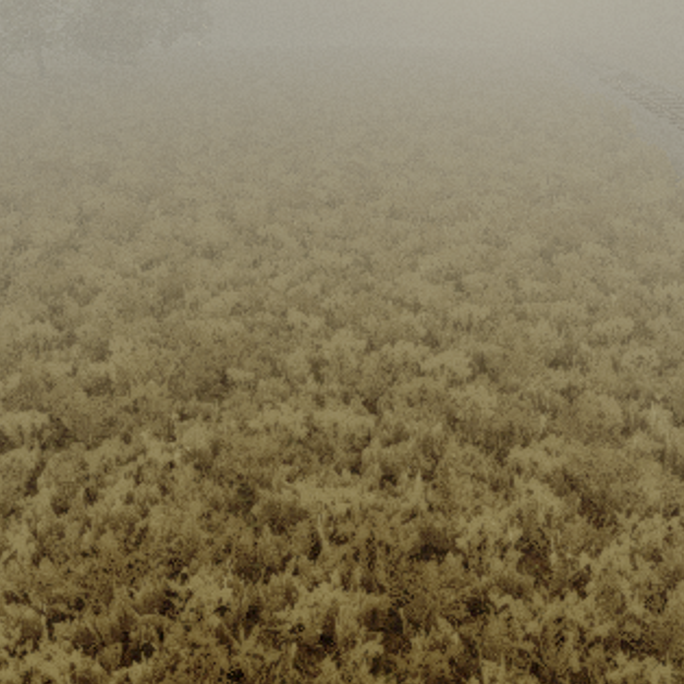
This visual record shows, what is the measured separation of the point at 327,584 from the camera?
19.5 ft

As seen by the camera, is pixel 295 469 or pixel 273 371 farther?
pixel 273 371

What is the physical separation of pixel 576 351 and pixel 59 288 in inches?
331

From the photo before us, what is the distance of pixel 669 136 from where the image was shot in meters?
21.9

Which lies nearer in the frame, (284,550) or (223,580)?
(223,580)

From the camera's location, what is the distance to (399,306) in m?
11.0

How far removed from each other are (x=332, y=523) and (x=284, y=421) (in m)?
1.40

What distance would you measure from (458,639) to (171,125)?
21399mm

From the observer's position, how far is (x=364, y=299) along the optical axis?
10.3 m

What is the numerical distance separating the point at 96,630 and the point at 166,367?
142 inches

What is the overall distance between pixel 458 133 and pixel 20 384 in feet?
57.7

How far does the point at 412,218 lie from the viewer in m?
15.3

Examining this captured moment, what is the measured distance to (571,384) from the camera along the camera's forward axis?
8.80 meters

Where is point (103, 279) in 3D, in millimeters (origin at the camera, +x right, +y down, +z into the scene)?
(-3834, -1079, 11278)

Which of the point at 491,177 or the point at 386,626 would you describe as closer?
the point at 386,626

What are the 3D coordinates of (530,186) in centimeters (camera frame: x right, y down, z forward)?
(468, -393, 1677)

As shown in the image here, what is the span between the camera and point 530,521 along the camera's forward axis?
23.2 ft

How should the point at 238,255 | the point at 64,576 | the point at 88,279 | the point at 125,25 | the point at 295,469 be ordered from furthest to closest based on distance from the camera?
1. the point at 125,25
2. the point at 238,255
3. the point at 88,279
4. the point at 295,469
5. the point at 64,576

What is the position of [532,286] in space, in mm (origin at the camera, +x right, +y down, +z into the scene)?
(3156, -990, 11454)

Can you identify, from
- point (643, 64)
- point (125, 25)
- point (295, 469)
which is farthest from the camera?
point (643, 64)

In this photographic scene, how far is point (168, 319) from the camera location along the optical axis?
416 inches

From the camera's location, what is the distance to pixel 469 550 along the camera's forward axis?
269 inches
